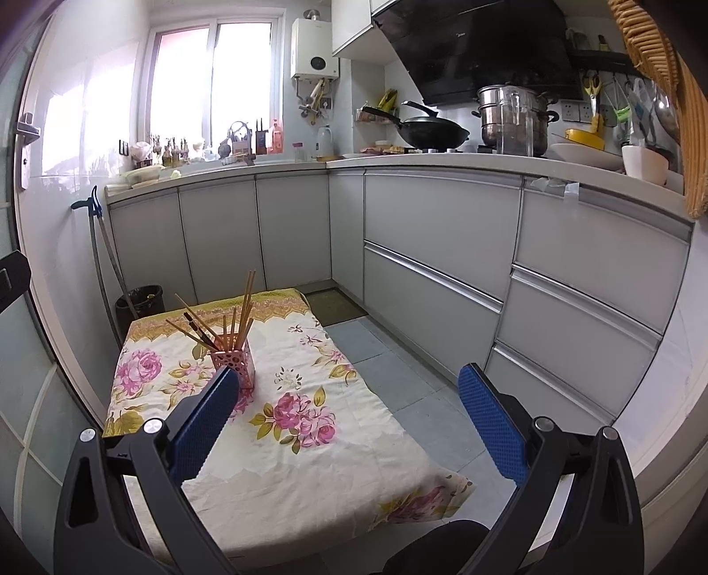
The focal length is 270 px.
camera proximity the point at (450, 398) vs the point at (164, 94): point at (450, 398)
camera proximity the point at (425, 347) vs the point at (350, 207): point at (425, 347)
camera proximity the point at (211, 247) vs the point at (425, 504): point at (425, 504)
